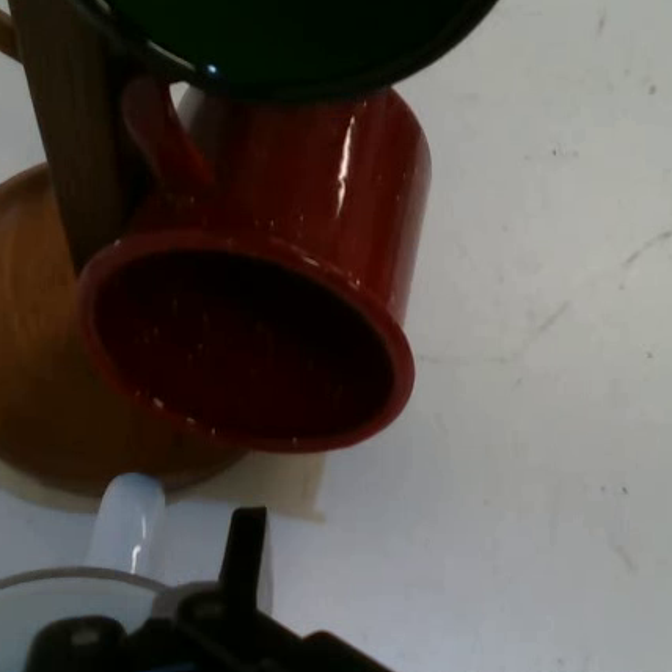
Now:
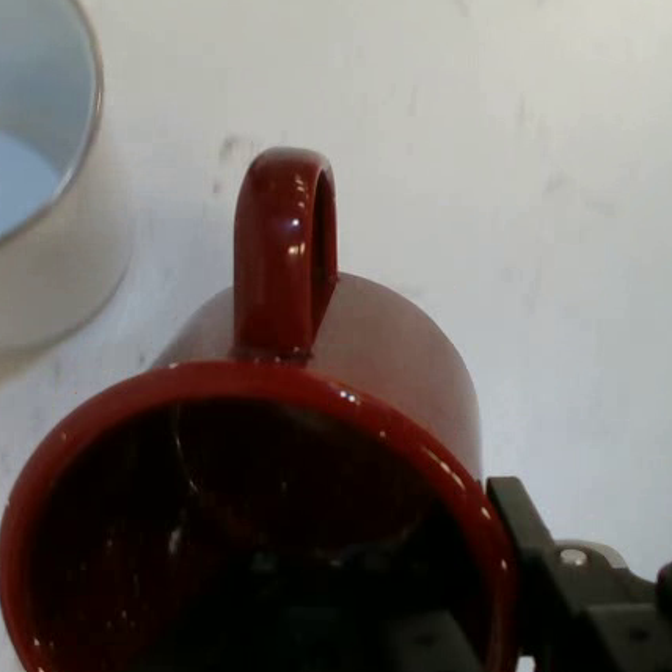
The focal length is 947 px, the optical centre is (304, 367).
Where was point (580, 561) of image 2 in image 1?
on the gripper
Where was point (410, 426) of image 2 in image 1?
moved
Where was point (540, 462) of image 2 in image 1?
out of view
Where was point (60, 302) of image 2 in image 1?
out of view
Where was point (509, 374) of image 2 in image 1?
out of view
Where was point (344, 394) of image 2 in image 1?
moved
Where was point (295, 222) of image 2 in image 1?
moved
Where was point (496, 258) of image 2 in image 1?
out of view
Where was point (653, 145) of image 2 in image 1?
out of view
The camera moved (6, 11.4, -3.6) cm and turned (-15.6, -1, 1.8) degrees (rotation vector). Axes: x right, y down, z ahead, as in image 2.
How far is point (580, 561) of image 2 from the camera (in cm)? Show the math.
Same point in image 1: it moves with the camera, so can't triangulate
Estimated depth ≈ 14.0 cm
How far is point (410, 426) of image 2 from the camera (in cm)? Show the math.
Same point in image 1: it moved, so can't triangulate
Estimated depth ≈ 13.6 cm
